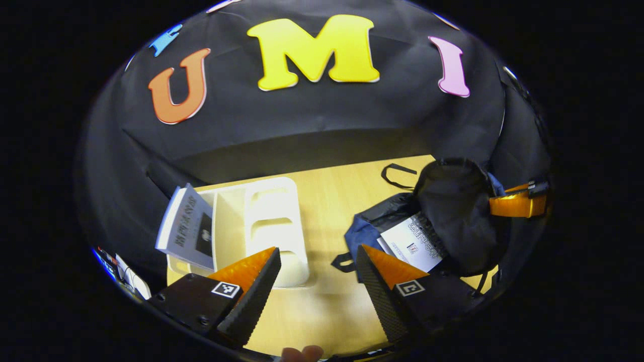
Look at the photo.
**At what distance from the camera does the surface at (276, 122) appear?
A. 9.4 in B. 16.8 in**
B. 16.8 in

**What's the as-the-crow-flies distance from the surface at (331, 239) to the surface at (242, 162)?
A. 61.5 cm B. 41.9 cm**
B. 41.9 cm

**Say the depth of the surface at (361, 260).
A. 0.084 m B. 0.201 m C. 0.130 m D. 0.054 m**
C. 0.130 m

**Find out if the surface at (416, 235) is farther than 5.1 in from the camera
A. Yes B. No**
A. Yes

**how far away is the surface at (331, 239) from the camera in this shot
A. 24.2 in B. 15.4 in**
B. 15.4 in

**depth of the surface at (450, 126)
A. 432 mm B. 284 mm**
A. 432 mm

